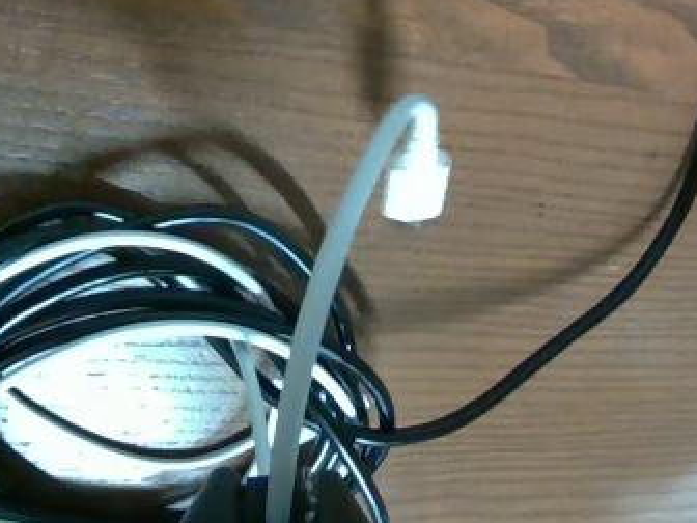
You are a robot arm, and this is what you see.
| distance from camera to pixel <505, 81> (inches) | 7 |
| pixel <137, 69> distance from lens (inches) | 6 |
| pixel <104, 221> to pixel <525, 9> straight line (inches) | 4 |
